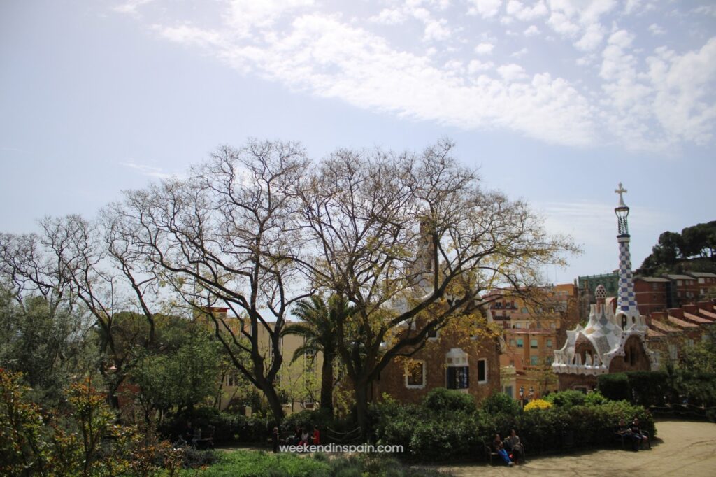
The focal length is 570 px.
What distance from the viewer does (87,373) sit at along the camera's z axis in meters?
15.6

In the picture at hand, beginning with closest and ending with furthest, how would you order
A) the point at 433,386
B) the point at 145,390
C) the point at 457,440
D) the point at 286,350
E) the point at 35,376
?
the point at 35,376 → the point at 457,440 → the point at 145,390 → the point at 433,386 → the point at 286,350

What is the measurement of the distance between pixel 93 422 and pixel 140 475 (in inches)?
87.1

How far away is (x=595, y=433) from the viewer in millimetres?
19844

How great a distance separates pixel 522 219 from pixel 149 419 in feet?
51.1

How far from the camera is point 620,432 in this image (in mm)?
19766

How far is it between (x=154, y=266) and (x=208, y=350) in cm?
494

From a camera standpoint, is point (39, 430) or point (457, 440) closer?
point (39, 430)

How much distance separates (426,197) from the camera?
19656mm

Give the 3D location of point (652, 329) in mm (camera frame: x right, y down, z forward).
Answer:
(30916, 9498, 59719)

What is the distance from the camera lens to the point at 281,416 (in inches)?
920

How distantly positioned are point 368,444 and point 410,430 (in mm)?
1949

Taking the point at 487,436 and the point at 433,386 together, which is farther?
the point at 433,386

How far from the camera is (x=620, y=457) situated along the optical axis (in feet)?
60.1

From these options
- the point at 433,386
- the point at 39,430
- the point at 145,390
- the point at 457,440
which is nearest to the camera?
the point at 39,430

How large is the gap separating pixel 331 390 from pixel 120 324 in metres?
16.4

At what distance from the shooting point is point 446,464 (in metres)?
17.6

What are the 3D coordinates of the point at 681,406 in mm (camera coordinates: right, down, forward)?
(15772, 8201, 27766)

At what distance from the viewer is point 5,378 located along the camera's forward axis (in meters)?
9.05

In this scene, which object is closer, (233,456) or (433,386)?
(233,456)

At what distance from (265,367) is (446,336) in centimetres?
1361

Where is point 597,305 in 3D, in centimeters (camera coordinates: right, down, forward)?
(1496, 421, 3556)

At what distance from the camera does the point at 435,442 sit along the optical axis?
17.7 meters
